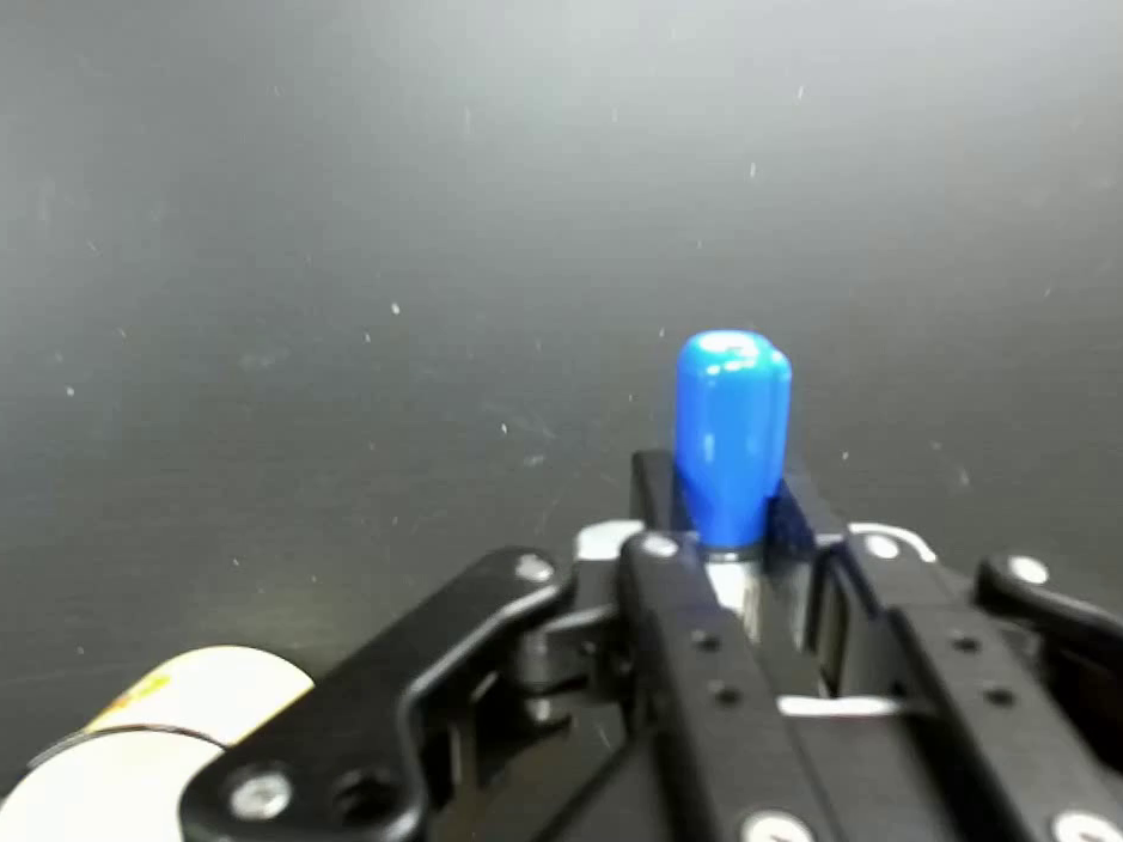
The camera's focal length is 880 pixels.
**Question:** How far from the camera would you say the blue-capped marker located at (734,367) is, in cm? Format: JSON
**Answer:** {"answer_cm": 14.7}

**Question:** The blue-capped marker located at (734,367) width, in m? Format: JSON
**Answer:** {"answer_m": 0.019}

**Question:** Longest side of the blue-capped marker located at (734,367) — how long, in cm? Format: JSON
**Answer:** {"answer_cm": 3.8}

